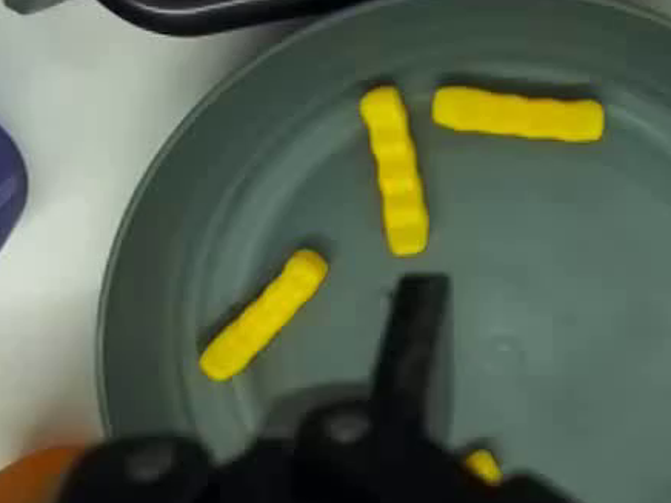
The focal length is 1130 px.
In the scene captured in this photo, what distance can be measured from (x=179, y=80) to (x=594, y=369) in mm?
167

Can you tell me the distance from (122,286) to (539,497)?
0.281 metres

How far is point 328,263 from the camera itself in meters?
0.378

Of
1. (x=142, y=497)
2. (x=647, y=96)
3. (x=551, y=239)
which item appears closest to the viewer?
(x=142, y=497)

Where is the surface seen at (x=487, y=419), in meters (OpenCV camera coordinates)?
(0.052, 0.057, 0.387)

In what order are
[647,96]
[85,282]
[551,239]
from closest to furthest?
[647,96], [551,239], [85,282]

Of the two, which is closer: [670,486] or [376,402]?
[376,402]

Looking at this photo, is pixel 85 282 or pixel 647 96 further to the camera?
pixel 85 282

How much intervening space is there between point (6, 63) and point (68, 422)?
12.7 cm

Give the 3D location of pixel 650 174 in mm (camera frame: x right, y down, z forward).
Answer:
(100, -24, 350)

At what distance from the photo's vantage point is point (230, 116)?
13.60 inches

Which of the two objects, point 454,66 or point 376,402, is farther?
point 454,66

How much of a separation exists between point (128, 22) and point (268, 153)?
0.205ft

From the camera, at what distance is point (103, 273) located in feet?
1.198

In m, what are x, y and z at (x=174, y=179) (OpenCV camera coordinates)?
(-0.047, -0.022, 0.354)

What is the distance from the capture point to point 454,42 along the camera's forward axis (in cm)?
34.1

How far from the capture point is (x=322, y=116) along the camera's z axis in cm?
35.8

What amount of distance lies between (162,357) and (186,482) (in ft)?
0.902

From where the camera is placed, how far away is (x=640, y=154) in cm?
34.8

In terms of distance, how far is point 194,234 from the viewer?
14.63 inches

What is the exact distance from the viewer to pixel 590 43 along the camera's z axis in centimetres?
33.2

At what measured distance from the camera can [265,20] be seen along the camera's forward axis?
1.122 feet

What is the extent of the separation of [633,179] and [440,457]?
25.7 cm
